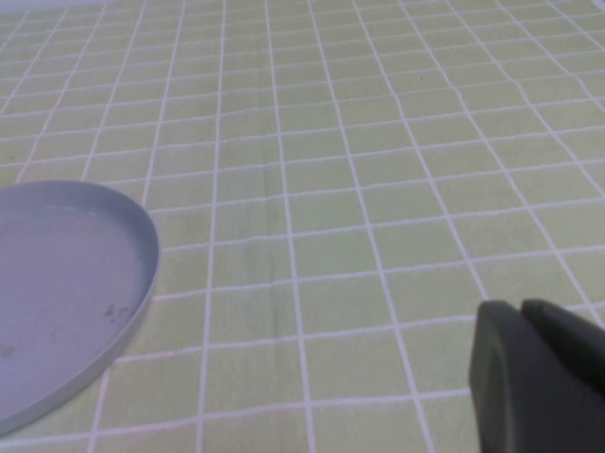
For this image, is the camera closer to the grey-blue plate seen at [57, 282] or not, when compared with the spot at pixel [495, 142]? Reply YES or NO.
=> YES
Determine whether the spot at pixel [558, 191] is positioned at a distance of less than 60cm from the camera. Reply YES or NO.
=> YES
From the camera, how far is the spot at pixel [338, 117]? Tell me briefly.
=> From the lens, the spot at pixel [338, 117] is about 45.4cm away.
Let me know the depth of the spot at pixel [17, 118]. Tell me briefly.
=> The camera sees the spot at pixel [17, 118] at a depth of 48.4cm.
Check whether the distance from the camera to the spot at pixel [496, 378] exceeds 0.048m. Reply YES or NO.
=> YES
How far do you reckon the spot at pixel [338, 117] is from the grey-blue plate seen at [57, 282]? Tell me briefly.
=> Going straight from the spot at pixel [338, 117] to the grey-blue plate seen at [57, 282] covers 24.2cm.
